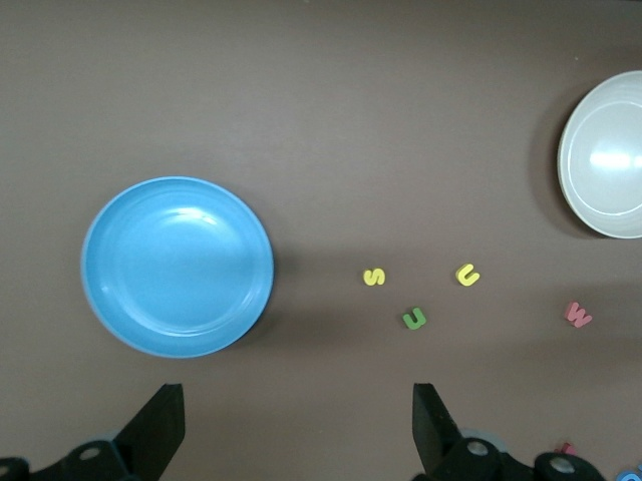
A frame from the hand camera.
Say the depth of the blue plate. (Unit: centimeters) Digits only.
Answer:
43.1
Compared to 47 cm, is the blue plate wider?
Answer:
No.
